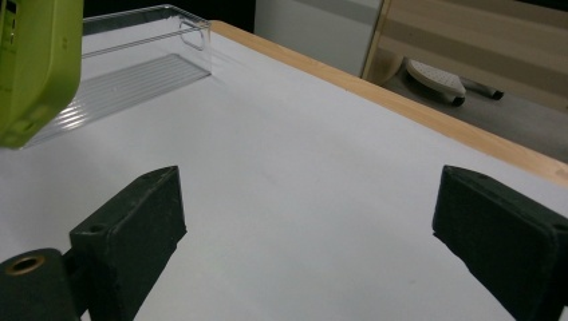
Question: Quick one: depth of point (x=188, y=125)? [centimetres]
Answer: 33.8

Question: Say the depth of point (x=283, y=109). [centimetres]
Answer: 38.3

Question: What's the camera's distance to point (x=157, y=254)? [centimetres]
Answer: 7.8

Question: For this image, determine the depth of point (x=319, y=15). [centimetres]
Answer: 147.7

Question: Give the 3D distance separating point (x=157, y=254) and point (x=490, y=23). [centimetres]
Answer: 140.9

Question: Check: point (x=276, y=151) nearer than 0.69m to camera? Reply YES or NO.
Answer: YES

